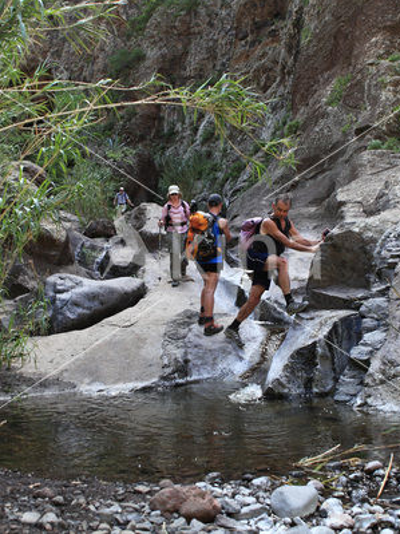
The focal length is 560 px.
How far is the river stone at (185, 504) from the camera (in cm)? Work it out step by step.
Endpoints: (155, 492), (220, 512)
Actual size ≈ 32.4 cm
Size in the image = √((220 - 155)² + (512 - 492)²) = 68 px
Distance = focal length · actual size / size in the image = 560 · 32.4 / 68 = 266.8 cm
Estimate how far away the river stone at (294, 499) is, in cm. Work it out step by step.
Endpoints: (270, 502), (318, 502)
Actual size ≈ 23.1 cm
Size in the image = 318 - 270 = 48 px
Distance = focal length · actual size / size in the image = 560 · 23.1 / 48 = 269.5 cm
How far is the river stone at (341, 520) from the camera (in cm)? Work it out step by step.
Endpoints: (325, 523), (353, 520)
Actual size ≈ 12.8 cm
Size in the image = √((353 - 325)² + (523 - 520)²) = 28 px
Distance = focal length · actual size / size in the image = 560 · 12.8 / 28 = 256.0 cm
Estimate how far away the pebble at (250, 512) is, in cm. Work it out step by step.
Endpoints: (237, 516), (267, 508)
Actual size ≈ 15.0 cm
Size in the image = √((267 - 237)² + (516 - 508)²) = 31 px
Distance = focal length · actual size / size in the image = 560 · 15.0 / 31 = 271.0 cm
